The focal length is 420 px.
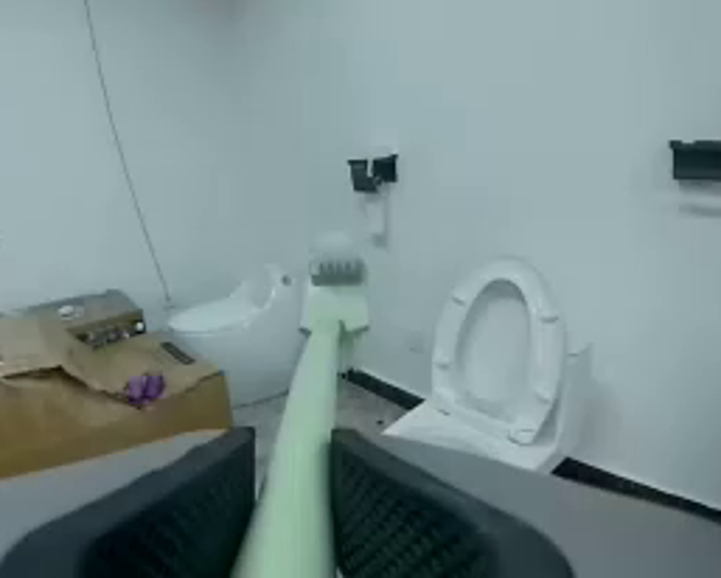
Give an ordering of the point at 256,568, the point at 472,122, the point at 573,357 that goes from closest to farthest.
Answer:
1. the point at 256,568
2. the point at 573,357
3. the point at 472,122

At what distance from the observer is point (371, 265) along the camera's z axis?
6.247ft

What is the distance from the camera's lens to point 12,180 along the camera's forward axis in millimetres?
1576

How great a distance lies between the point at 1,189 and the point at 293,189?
1.482m

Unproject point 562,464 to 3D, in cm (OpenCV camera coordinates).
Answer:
(70.8, 61.8, 141.7)

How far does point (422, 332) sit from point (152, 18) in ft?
7.200

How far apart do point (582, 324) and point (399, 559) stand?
54.81 inches

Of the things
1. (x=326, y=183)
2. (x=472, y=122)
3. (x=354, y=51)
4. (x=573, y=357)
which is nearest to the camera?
(x=573, y=357)

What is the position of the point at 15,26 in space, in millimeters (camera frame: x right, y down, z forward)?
(-1674, -1256, 1411)

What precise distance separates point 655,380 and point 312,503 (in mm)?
1399

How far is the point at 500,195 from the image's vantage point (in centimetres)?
138.4

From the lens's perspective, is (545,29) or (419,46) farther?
(419,46)

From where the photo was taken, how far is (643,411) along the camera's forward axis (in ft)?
3.955

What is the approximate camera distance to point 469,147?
1413 mm

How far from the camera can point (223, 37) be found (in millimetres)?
2189

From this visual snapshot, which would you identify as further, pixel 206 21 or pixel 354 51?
pixel 206 21

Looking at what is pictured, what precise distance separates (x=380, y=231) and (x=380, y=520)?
167.7 centimetres

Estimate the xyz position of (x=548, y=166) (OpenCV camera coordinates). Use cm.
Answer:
(59.1, -36.3, 124.5)

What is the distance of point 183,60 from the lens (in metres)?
2.061

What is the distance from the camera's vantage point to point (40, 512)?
6.3cm

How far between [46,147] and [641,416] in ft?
8.760

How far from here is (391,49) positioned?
4.941 feet

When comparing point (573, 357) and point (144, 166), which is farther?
point (144, 166)
